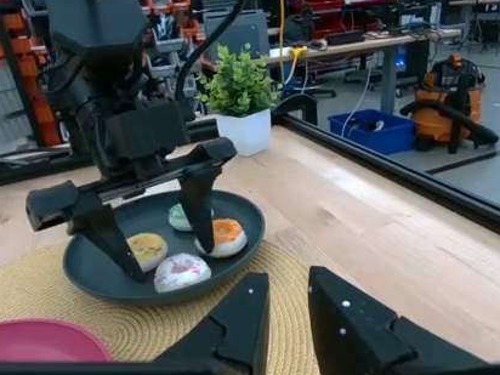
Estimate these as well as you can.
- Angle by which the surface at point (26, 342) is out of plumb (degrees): 52
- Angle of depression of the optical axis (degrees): 23
